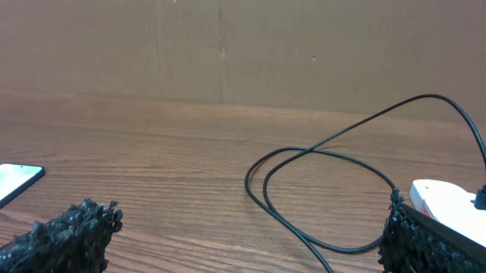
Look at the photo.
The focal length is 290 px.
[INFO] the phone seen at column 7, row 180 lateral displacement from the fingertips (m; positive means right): -0.334
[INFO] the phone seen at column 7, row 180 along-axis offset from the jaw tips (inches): 9.5
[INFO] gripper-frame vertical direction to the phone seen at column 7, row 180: down
